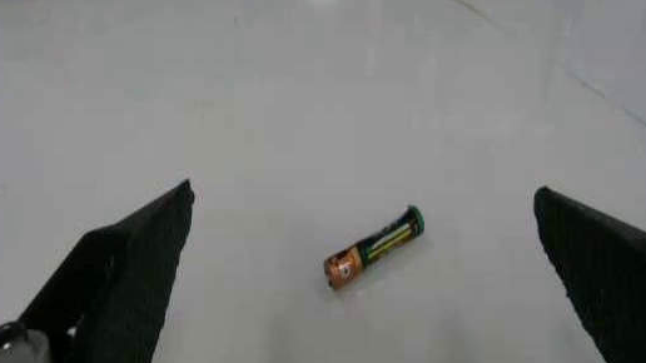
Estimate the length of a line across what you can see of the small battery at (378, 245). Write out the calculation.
Physical size ≈ 4.1 cm
Edges: (327, 277), (423, 218)
Apparent size = sqrt((423 - 327)^2 + (277 - 218)^2) = 113 px
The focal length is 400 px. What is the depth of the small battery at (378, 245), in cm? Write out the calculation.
Depth = focal length * physical size / apparent size = 400 * 4.1 / 113 = 14.5 cm
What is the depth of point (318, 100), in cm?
21.3
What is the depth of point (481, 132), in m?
0.190
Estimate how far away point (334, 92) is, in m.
0.215
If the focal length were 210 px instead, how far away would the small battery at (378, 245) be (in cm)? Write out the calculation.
Depth = focal length * physical size / apparent size = 210 * 4.1 / 113 = 7.6 cm
